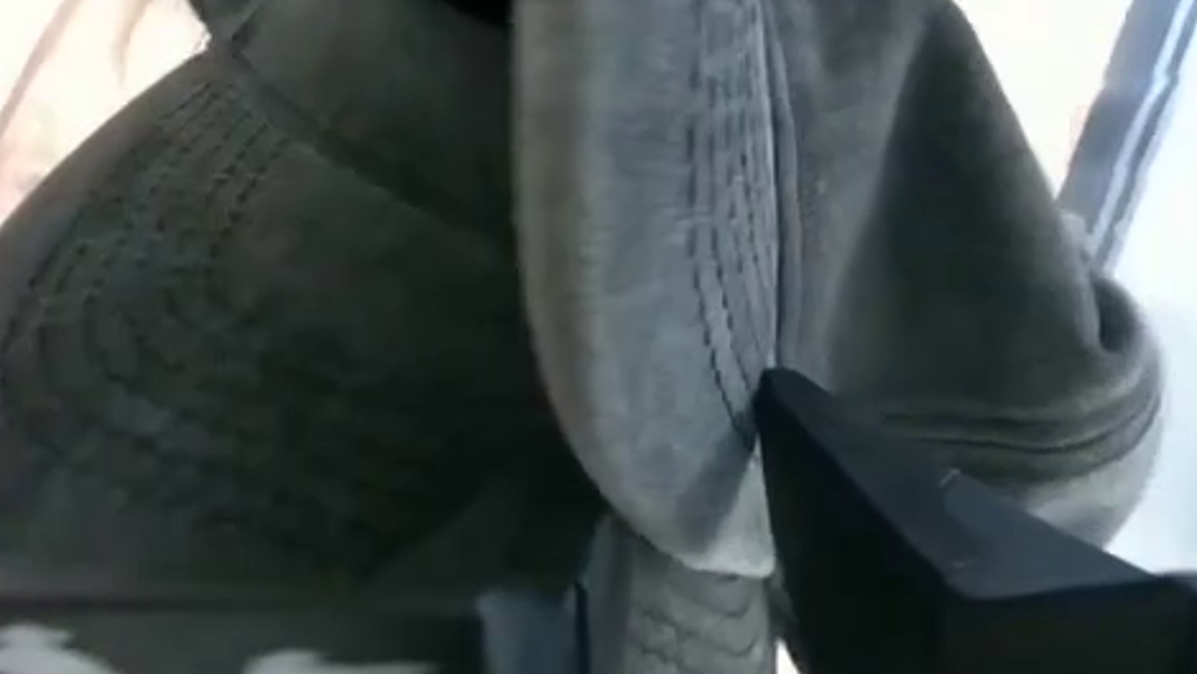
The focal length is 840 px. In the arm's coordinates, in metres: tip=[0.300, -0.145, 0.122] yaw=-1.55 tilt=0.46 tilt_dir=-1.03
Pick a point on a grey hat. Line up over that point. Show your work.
Grey hat: pixel (667, 371)
Going straight down, the gripper lands at: (717, 420)
Error right in the picture ≈ -0.013 m
Error up in the picture ≈ 0.010 m
Picture right, in the arm's axes = (cos(yaw), sin(yaw)) = (cos(-1.55), sin(-1.55)) = (0.021, -1.000)
Picture up, in the arm's axes = (-sin(yaw), cos(yaw)) = (1.000, 0.021)
Move = error right × picture right + error up × picture up = -0.013 × (0.021, -1.000) + 0.010 × (1.000, 0.021) = (0.010, 0.013) m
New position = tip + move = (0.300, -0.145) + (0.010, 0.013) = (0.310, -0.132) m
Distance to move = √(0.010² + 0.013²) = 0.016 m
Lined up before moving (within 0.02 m)? 0.016 < 0.02, so yes
